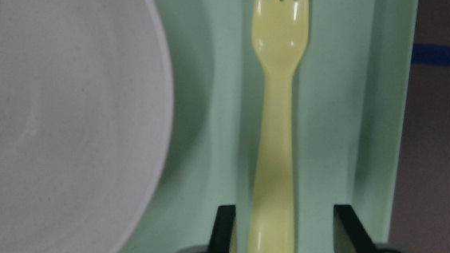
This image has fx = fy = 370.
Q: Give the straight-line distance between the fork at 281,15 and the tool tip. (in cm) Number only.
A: 9.4
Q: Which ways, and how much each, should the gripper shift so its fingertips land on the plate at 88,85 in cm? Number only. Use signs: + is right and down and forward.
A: [-8.7, -6.1, 1.0]
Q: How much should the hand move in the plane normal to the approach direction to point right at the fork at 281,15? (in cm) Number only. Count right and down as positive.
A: [-0.1, -9.2]
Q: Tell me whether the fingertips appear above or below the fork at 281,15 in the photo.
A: below
